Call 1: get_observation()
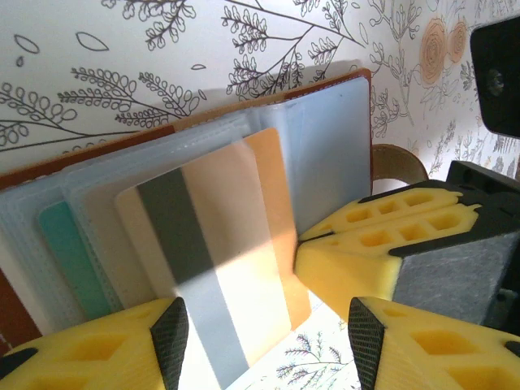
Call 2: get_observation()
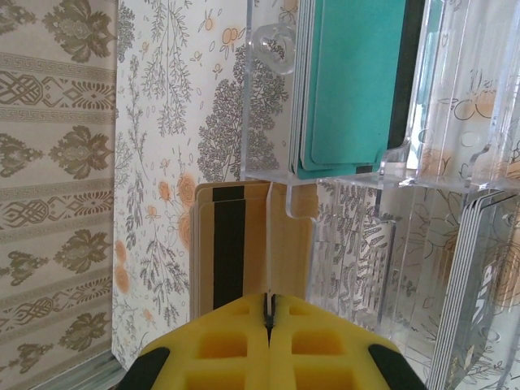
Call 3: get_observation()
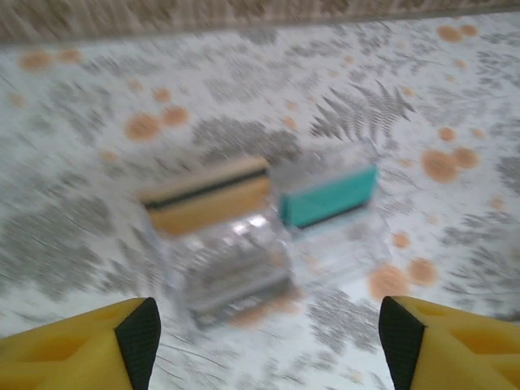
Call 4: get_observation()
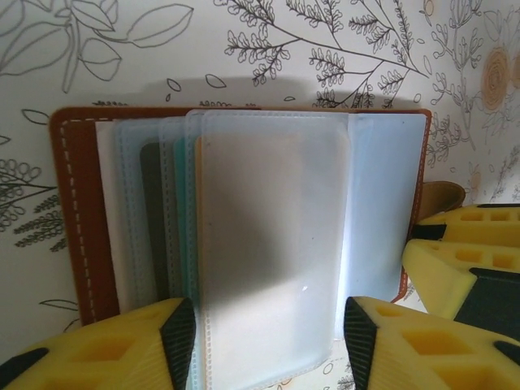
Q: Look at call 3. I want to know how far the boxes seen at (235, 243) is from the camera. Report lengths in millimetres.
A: 266
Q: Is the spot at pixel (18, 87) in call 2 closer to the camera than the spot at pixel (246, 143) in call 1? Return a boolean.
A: false
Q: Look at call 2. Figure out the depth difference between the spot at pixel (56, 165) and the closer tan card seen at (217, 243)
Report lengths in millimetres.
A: 262
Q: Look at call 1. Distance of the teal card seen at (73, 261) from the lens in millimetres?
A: 75
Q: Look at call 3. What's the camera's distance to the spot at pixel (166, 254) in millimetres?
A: 257
